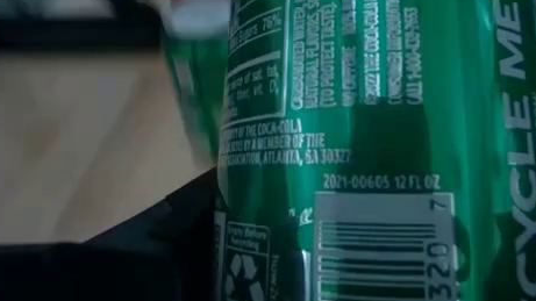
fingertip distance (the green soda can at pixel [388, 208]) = 53 mm
